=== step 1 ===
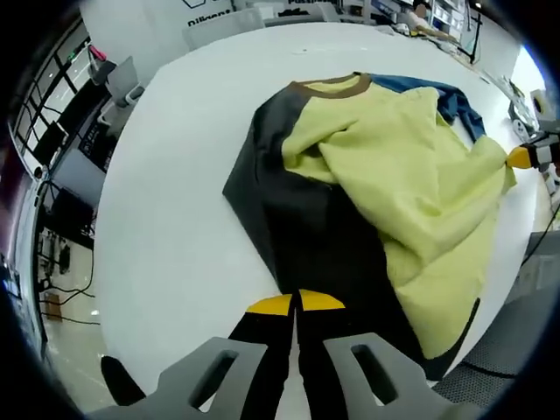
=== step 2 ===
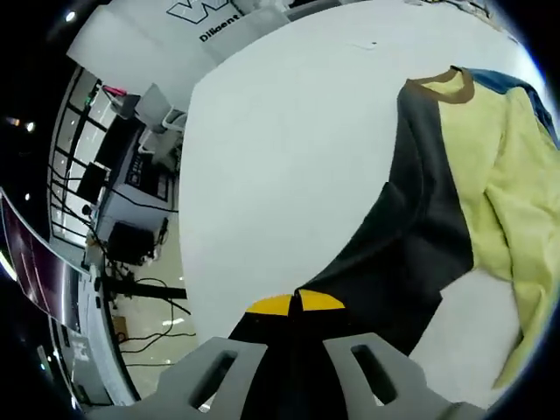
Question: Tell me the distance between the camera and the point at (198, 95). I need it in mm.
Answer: 518mm

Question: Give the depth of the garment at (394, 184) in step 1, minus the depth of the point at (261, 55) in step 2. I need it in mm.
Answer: -292mm

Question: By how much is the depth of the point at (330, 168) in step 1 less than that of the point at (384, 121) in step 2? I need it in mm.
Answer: 31mm

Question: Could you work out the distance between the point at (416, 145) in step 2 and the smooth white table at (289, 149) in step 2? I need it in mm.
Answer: 144mm

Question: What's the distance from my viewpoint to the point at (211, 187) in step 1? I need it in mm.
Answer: 172mm

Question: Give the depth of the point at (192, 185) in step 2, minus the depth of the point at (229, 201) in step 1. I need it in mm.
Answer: 135mm

